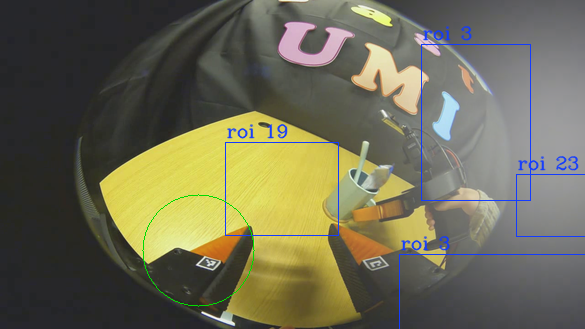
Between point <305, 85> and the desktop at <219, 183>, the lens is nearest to the desktop at <219, 183>.
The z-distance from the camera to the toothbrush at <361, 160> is 0.270 m.
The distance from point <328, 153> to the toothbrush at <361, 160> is 0.302 m.
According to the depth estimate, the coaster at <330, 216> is 0.299 m from the camera.
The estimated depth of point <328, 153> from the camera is 0.568 m.
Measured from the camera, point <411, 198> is 0.168 m away.
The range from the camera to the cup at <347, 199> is 0.262 m.
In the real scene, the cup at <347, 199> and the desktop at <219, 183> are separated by 0.265 m, point to point.
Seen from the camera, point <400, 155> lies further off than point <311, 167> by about 0.136 m.
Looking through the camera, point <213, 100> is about 0.566 m away.
